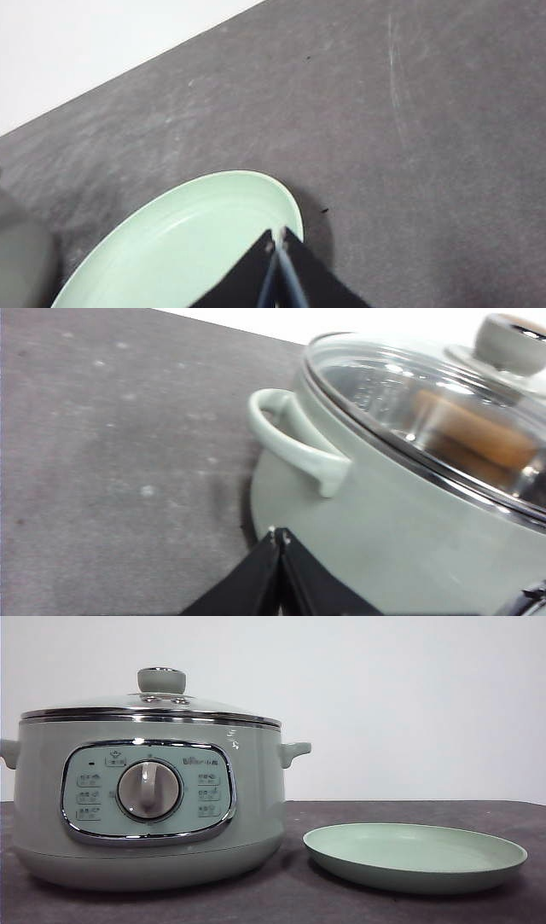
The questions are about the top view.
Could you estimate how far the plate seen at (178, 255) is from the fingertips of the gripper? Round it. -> 9 in
